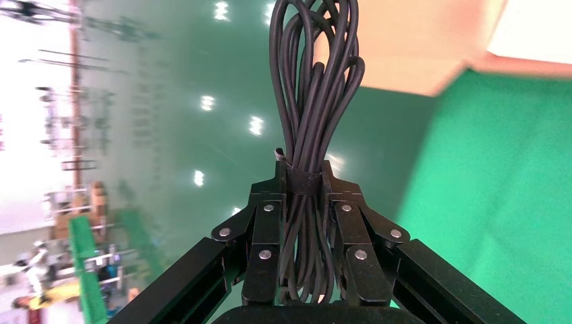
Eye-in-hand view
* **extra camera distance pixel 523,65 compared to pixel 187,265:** 20.9 centimetres
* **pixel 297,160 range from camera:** 14.8 centimetres
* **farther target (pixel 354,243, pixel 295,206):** pixel 295,206
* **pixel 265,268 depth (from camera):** 8.9 centimetres
